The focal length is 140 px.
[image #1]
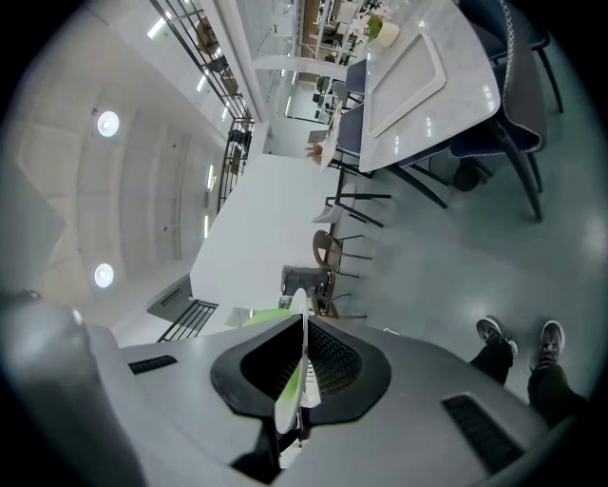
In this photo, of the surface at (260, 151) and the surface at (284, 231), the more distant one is the surface at (260, 151).
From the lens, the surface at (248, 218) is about 3.1m away.
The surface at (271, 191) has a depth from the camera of 3.0m.
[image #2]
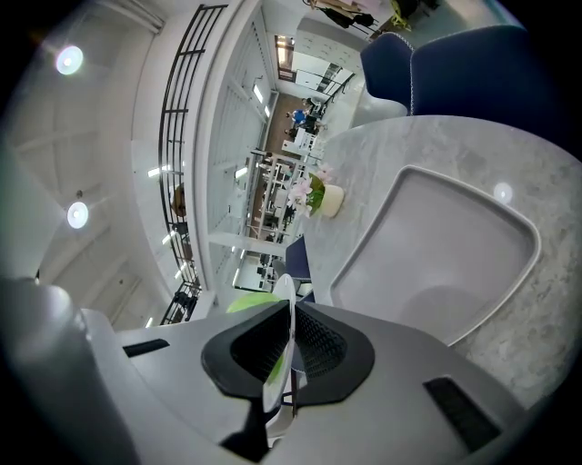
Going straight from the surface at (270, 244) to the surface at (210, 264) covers 1.9m.
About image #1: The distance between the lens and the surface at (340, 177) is 3.1m.
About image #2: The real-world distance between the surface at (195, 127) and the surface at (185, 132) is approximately 0.2m.
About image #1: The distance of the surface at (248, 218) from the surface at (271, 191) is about 0.8m.
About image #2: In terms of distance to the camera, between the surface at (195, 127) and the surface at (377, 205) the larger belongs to the surface at (195, 127).
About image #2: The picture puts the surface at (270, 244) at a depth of 3.3m.
